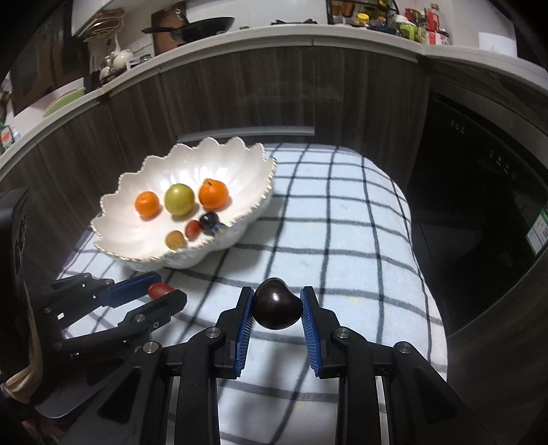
The depth of point <98, 249> is 17.6 cm.
From the lens, point <236, 90> is about 60.4 cm away.
Between point <309, 241> and point <286, 338>, the distance is 12.1 cm.
Comparing how far point <428, 245> and point <347, 341> are from the camera, the nearer is point <347, 341>.
A straight line from point <236, 90> to point <347, 341> would be 78.7 cm long.
